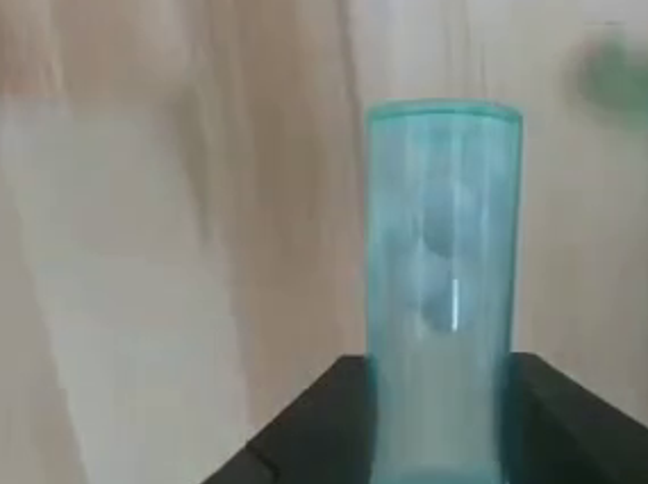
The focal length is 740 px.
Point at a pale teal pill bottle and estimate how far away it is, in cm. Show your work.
Position in the image: (442, 332)
Edge pixels: (367, 338), (510, 338)
Span in pixels = 510 - 367 = 143 px
True span ≈ 1.9 cm
Distance from the camera = focal length × true span / span in pixels = 740 × 1.9 / 143 = 9.8 cm
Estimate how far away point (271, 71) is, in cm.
16.3
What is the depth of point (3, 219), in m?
0.165
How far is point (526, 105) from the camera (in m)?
0.173
